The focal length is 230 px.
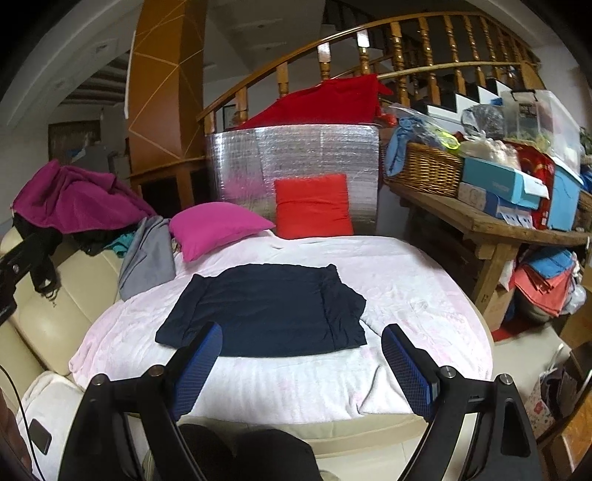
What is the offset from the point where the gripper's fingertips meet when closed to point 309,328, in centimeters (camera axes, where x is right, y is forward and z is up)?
(1.9, 35.0, -11.0)

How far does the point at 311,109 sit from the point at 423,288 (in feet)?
3.518

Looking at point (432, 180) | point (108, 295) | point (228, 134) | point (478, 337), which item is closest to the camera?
point (478, 337)

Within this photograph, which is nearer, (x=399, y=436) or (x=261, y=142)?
(x=399, y=436)

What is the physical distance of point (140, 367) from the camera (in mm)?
425

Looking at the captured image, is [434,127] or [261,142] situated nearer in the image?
[434,127]

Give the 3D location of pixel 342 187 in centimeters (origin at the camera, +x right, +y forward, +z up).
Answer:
(23.4, 120.3, 40.6)

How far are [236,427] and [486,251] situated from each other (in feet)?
2.947

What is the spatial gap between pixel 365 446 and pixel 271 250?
0.805 m

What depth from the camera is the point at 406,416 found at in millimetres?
359

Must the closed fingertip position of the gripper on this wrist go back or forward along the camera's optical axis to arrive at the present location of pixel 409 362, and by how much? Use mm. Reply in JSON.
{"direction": "back", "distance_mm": 51}

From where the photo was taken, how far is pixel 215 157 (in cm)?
118.9

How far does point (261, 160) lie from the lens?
1.203 metres

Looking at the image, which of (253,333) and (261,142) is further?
(261,142)

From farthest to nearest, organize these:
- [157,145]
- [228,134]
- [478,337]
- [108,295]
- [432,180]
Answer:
[228,134], [157,145], [432,180], [108,295], [478,337]

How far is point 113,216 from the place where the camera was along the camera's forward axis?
0.675 m

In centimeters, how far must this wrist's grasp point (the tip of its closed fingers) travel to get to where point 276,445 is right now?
30.7

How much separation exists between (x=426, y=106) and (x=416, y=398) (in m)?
1.601

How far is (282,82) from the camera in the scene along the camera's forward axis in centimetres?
103.4

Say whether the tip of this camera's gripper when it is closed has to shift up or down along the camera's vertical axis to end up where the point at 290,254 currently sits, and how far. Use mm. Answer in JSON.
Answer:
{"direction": "up", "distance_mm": 62}

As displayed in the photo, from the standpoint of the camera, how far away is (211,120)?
1.125 metres

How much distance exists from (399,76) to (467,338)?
1.466 meters

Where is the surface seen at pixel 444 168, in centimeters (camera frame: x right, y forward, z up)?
(61.0, 76.0, 39.1)

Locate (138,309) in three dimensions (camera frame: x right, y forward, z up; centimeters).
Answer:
(-56.3, 63.7, -17.1)

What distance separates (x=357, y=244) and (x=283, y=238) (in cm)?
35.8

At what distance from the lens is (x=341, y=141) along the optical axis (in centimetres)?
112.3

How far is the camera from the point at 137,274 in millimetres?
753
